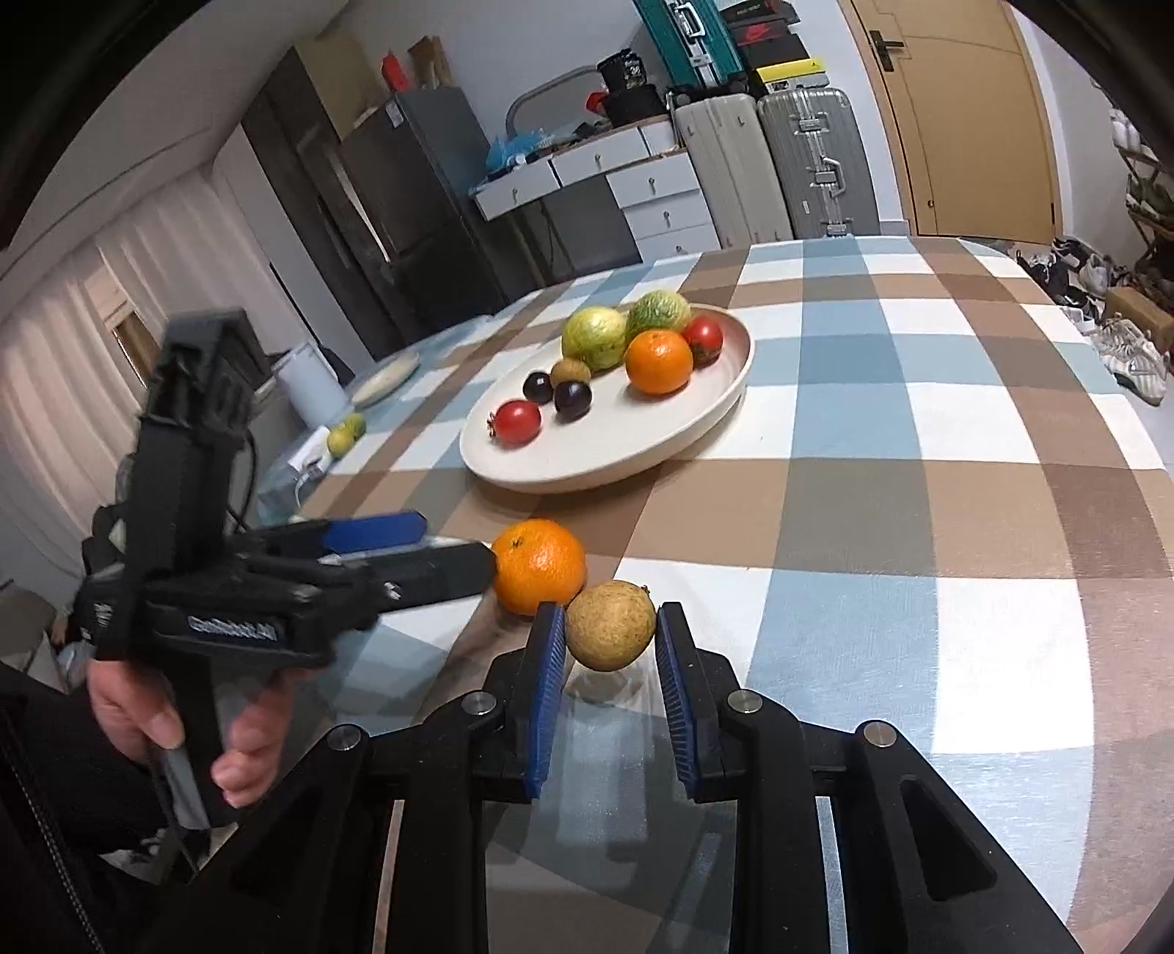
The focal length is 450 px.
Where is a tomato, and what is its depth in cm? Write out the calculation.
Position in the image: (515, 422)
Opposite edges: (489, 427), (541, 418)
Size in the image = sqrt((541 - 489)^2 + (427 - 418)^2) = 53 px
Physical size: about 3.6 cm
Depth = focal length * physical size / size in the image = 450 * 3.6 / 53 = 30.6 cm
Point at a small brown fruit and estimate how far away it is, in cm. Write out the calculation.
Position in the image: (609, 617)
Opposite edges: (610, 581), (610, 671)
Size in the image = 671 - 581 = 90 px
Physical size: about 2.6 cm
Depth = focal length * physical size / size in the image = 450 * 2.6 / 90 = 13.0 cm
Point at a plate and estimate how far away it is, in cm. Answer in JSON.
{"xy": [629, 432], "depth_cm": 26.7}
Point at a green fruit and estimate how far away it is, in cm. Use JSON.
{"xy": [593, 339], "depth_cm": 30.9}
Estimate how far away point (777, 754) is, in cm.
6.1
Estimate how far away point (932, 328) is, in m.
0.24
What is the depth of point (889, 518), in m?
0.16
